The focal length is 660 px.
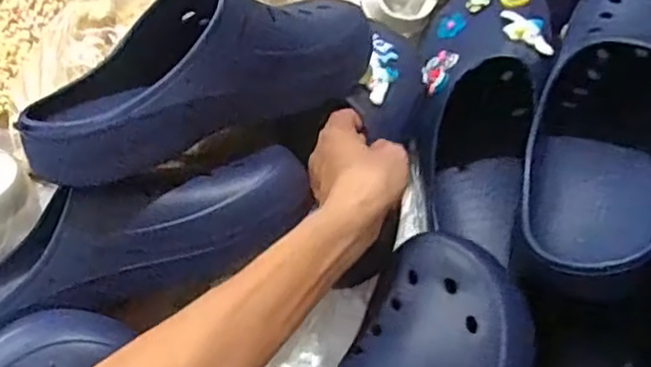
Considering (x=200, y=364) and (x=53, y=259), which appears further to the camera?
(x=53, y=259)

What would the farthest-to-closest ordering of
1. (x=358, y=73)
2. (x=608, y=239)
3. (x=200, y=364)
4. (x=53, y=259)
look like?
1. (x=358, y=73)
2. (x=608, y=239)
3. (x=53, y=259)
4. (x=200, y=364)

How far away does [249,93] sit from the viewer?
455 mm

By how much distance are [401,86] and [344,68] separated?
74 millimetres

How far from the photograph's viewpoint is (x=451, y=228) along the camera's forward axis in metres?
0.568

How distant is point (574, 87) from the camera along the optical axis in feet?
2.035

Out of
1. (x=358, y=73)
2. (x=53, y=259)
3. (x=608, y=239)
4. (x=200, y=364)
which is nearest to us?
(x=200, y=364)

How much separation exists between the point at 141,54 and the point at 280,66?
105mm

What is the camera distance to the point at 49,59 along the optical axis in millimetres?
560

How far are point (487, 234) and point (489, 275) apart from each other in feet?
0.262

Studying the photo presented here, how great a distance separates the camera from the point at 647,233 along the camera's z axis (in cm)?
46.7

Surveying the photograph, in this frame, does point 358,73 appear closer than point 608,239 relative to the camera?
No

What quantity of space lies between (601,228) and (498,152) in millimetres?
184

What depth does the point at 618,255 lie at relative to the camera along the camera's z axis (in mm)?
459

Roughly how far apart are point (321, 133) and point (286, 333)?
0.162 m

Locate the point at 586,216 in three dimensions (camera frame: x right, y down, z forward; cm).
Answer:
(17.5, 2.5, 49.1)

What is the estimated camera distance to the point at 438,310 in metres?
0.481

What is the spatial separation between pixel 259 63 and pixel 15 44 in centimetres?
45.1

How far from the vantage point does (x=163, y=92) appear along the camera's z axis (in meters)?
0.418

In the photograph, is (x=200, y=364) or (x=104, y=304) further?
(x=104, y=304)

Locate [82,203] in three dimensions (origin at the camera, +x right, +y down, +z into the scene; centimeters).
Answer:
(-16.1, 1.3, 42.0)

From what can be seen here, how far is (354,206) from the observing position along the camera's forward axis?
0.402 meters

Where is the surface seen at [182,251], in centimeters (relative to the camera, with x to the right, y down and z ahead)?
(-10.1, 4.8, 45.4)
